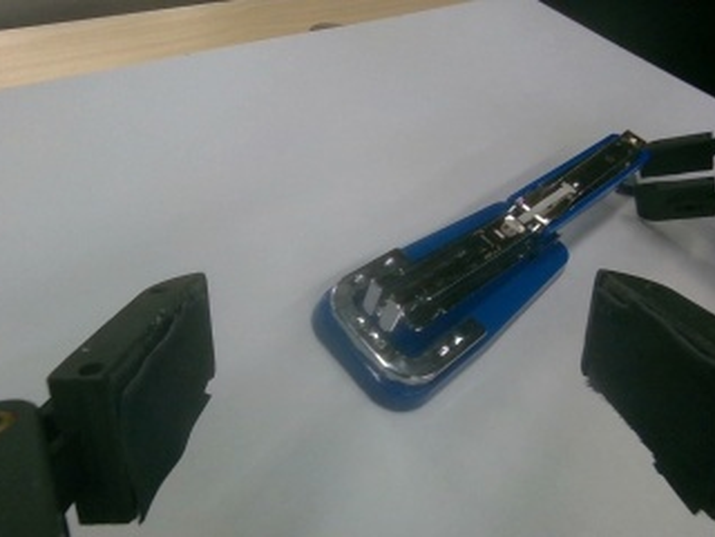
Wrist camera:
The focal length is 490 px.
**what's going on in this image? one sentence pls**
An opened stapler lies on a white surface between two dark gripper fingers, with another dark gripper at its far end on the right.

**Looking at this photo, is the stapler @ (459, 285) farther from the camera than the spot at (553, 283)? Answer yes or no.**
No

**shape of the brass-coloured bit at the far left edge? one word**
round

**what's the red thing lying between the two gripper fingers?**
it's blue, not red; a stapler

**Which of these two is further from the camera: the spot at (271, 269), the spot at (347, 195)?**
spot at (347, 195)

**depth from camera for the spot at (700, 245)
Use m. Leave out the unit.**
0.295

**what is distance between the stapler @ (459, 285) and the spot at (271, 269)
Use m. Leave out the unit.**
0.080

